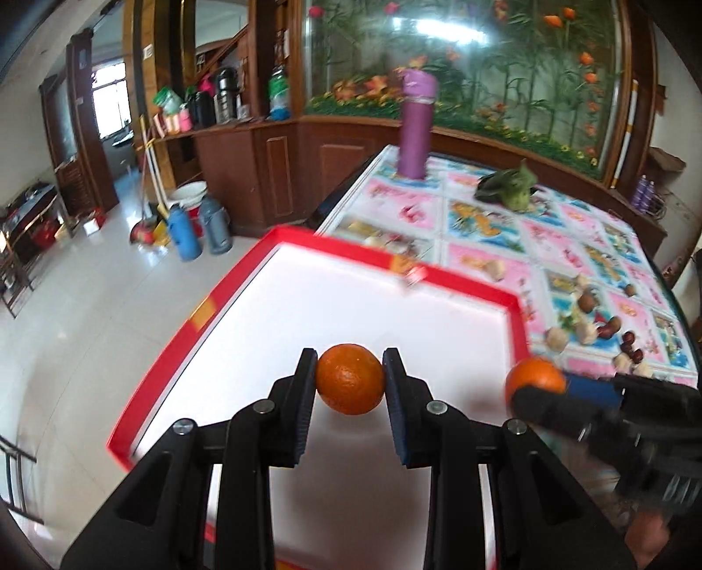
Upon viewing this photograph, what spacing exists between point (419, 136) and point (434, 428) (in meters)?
0.505

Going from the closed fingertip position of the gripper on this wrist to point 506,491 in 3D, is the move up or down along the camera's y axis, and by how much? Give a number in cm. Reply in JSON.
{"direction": "down", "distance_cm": 1.9}

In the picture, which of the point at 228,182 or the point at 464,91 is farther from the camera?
the point at 228,182

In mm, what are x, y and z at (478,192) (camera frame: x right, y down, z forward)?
(238, -177, 432)

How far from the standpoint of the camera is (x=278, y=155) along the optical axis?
129.0 cm

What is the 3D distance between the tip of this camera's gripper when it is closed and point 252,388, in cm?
8.8

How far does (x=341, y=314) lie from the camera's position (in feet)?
0.751

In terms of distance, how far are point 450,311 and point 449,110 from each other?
128.2 centimetres

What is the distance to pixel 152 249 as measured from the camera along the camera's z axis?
1557 millimetres

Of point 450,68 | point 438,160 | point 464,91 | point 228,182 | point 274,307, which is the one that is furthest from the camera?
point 228,182

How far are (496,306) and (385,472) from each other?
18.9cm

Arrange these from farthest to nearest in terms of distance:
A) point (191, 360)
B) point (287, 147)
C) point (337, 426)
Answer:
point (287, 147)
point (191, 360)
point (337, 426)

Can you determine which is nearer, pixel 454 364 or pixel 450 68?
pixel 454 364

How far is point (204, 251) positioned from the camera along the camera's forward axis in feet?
5.041

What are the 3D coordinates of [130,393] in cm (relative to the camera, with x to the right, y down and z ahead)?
(-94.7, 45.3, 82.5)

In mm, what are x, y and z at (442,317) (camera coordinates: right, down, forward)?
(87, 26, 236)

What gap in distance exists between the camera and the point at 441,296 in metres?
0.255

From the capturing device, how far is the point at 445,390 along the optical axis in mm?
183

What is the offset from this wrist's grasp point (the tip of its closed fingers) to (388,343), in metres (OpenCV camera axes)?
(0.032, 0.009, 0.081)

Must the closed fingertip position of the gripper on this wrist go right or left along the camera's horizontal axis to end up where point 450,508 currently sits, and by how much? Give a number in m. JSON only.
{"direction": "right", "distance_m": 0.022}

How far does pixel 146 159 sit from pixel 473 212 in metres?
2.024

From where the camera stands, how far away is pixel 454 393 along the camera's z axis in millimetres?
181

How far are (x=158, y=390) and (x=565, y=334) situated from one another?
0.363 m

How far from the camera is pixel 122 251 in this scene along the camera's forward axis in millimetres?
1557

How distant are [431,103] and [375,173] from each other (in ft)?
0.585

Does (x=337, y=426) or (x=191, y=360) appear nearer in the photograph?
(x=337, y=426)

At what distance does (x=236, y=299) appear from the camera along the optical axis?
23.2 cm
